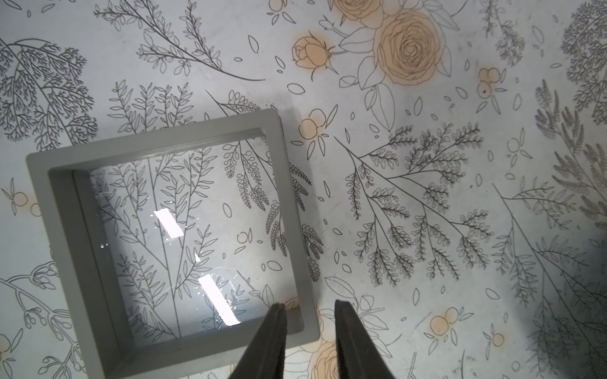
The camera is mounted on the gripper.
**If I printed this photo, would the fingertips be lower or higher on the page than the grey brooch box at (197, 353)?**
In the photo, the fingertips appear higher than the grey brooch box at (197, 353).

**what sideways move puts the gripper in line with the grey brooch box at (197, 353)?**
Estimate: 5.7 cm left.

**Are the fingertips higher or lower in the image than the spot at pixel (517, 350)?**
The fingertips are higher in the image.

